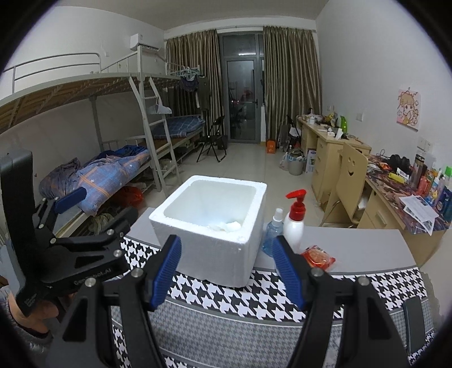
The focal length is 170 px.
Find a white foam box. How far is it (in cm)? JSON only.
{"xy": [217, 248], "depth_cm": 25.0}
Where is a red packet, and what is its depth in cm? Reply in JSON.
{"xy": [318, 256], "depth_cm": 34.3}
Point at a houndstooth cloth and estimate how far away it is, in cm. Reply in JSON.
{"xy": [254, 294], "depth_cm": 30.6}
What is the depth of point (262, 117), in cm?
346.0
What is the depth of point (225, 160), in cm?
299.8
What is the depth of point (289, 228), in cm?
28.1
